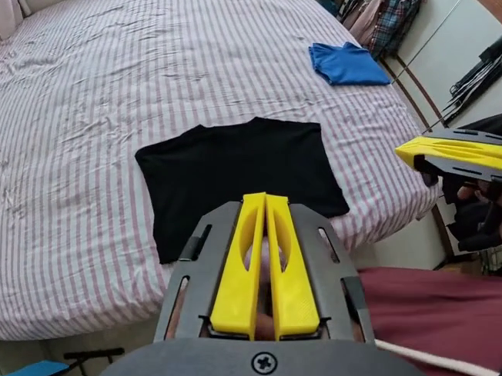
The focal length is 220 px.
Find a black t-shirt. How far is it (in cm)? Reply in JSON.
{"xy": [189, 176], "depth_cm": 55.2}
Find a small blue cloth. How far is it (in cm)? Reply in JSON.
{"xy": [347, 64], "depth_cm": 80.4}
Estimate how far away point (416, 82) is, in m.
1.198
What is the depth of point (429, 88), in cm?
112.0
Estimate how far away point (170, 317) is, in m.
0.064
